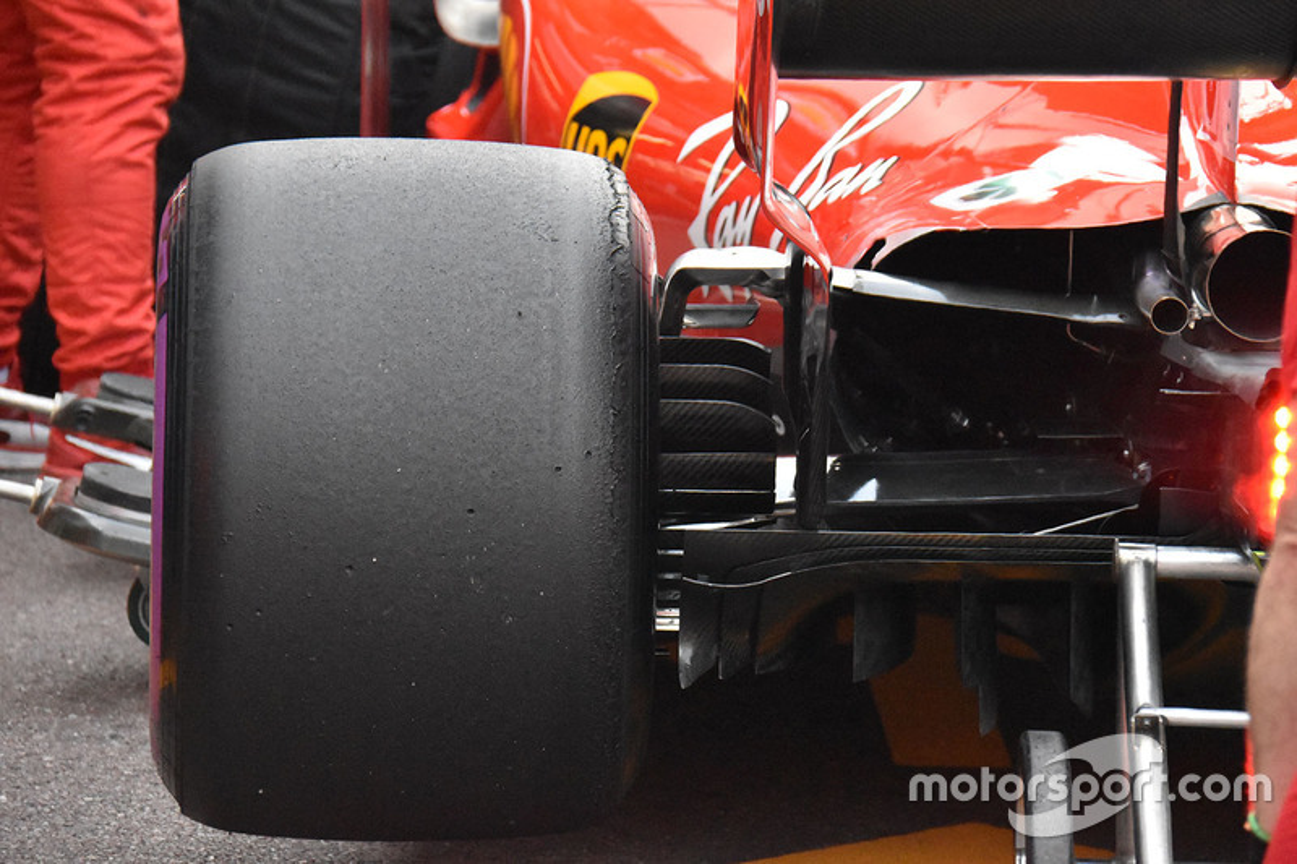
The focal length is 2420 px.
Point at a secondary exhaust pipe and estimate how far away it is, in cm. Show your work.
Location: (1160, 295)
Edge pixels: (1143, 255), (1176, 333)
Size in the image = √((1176 - 1143)² + (333 - 255)²) = 85 px
True size ≈ 8.6 cm
Depth = focal length · true size / size in the image = 2420 · 8.6 / 85 = 244.8 cm
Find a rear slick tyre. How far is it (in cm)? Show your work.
Location: (404, 490)
Edge pixels: (394, 835), (414, 145)
Size in the image = √((414 - 394)² + (835 - 145)²) = 690 px
True size ≈ 64.8 cm
Depth = focal length · true size / size in the image = 2420 · 64.8 / 690 = 227.3 cm
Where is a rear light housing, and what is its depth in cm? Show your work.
Location: (1268, 467)
Edge pixels: (1255, 538), (1284, 394)
Size in the image = √((1284 - 1255)² + (538 - 394)²) = 147 px
True size ≈ 14.4 cm
Depth = focal length · true size / size in the image = 2420 · 14.4 / 147 = 237.1 cm
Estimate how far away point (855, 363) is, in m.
2.981
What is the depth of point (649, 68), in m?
3.555
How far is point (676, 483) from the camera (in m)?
2.673
